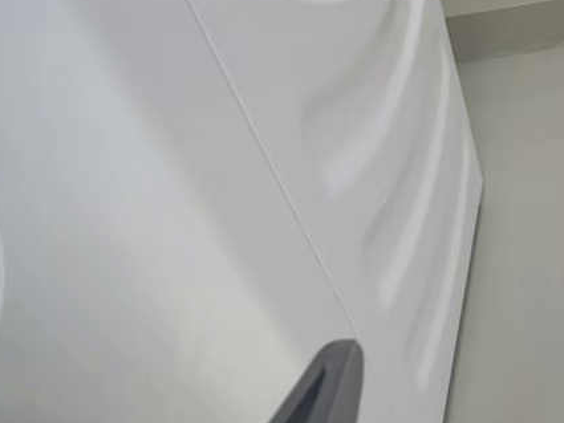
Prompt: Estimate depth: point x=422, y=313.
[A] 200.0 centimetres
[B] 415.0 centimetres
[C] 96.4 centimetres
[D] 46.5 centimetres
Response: [D] 46.5 centimetres

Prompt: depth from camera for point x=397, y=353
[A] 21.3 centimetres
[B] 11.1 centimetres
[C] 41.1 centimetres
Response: [C] 41.1 centimetres

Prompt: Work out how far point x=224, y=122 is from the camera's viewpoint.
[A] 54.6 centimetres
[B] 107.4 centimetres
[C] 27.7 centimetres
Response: [C] 27.7 centimetres

